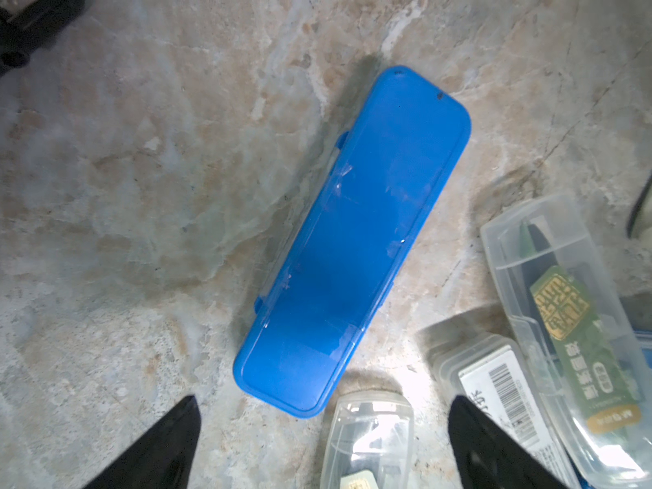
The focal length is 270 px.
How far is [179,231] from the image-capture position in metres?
0.140

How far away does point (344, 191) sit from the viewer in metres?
0.133

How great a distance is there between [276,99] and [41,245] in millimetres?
137

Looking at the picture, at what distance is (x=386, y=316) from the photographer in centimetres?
15.1

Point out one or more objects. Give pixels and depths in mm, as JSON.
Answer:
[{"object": "blue plastic case", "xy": [353, 241], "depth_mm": 136}]

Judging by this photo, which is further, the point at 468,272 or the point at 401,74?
the point at 468,272

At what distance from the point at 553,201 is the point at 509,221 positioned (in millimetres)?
25

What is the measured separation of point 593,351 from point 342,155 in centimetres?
15.1

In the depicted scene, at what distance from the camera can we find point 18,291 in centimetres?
13.9

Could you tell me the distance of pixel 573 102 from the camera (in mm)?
146

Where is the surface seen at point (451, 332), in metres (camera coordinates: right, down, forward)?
(0.070, 0.047, 0.154)

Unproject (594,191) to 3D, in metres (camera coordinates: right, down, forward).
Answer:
(0.146, -0.027, 0.151)

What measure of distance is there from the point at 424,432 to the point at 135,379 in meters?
0.164

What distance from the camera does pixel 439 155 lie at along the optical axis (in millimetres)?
134

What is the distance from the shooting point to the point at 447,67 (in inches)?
5.53

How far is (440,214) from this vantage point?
0.485 feet
